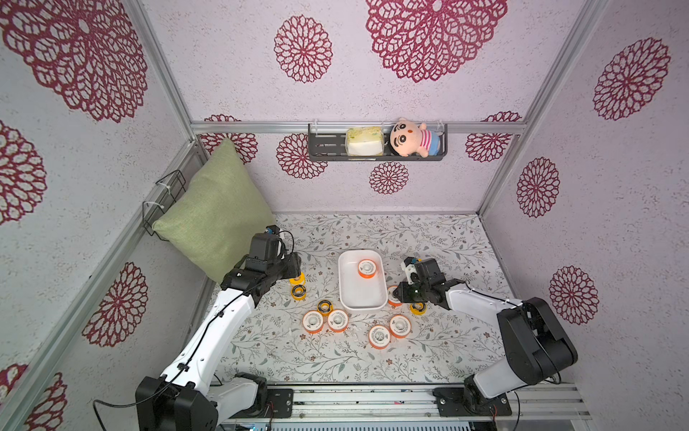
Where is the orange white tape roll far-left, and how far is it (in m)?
(366, 268), 1.033 m
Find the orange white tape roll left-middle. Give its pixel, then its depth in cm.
(312, 321), 90.4 cm
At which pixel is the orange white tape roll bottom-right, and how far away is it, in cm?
(400, 325), 89.8 cm
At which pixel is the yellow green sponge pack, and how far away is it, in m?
(359, 141), 0.916 m
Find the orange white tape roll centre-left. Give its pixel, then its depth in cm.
(338, 320), 90.5 cm
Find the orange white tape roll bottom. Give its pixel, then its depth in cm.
(379, 336), 87.8 cm
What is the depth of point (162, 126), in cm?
82.8
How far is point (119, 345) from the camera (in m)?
0.68
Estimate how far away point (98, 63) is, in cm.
61.0
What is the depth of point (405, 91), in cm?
87.9
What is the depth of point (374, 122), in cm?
94.6
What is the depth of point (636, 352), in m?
0.62
